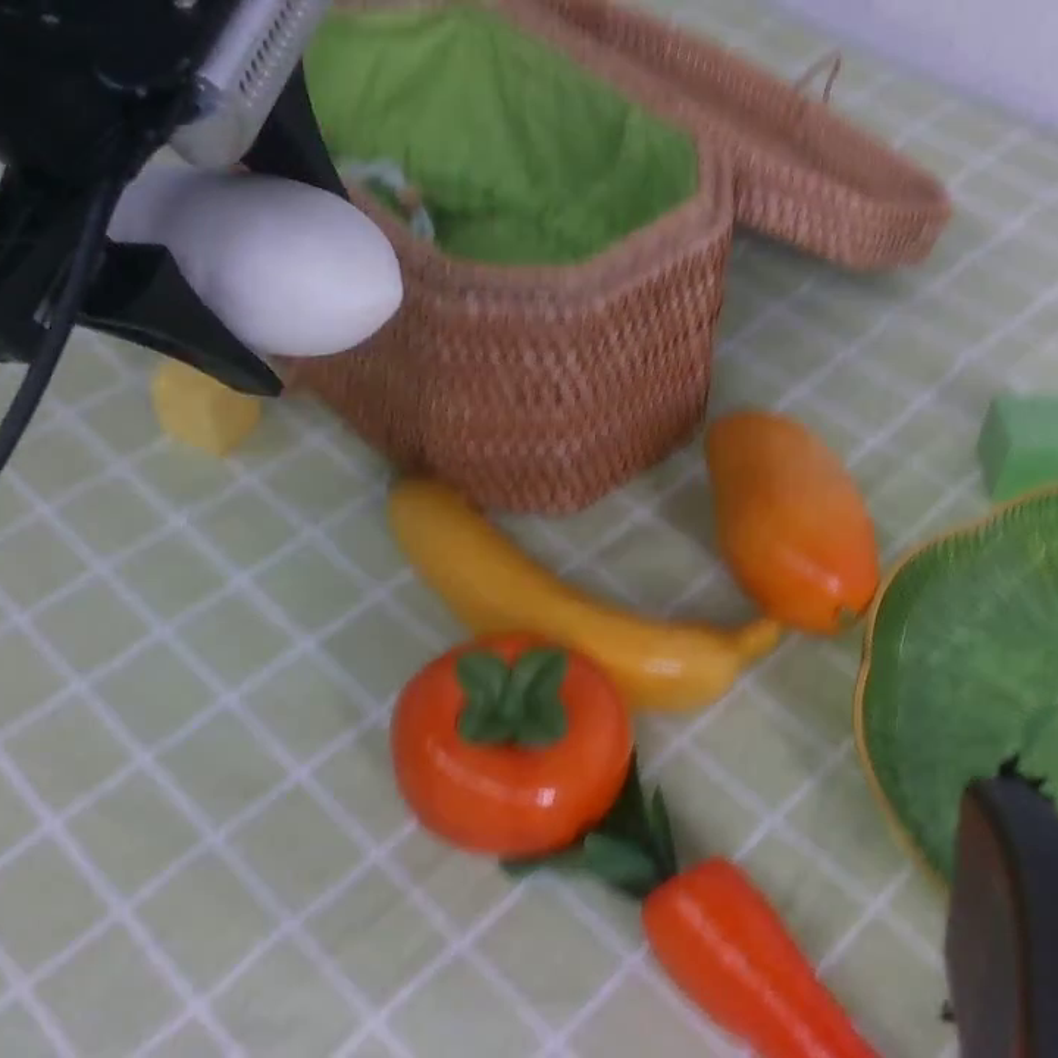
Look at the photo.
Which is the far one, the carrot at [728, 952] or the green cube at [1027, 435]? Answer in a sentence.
Between the carrot at [728, 952] and the green cube at [1027, 435], the one lying at greater depth is the green cube.
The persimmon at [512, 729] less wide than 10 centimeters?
yep
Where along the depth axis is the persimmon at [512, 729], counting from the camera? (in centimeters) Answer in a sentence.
In camera coordinates, the persimmon at [512, 729] has a depth of 46.0 centimeters.
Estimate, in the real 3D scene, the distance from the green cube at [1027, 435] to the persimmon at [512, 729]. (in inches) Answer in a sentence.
The segment joining the green cube at [1027, 435] and the persimmon at [512, 729] has a length of 11.9 inches.
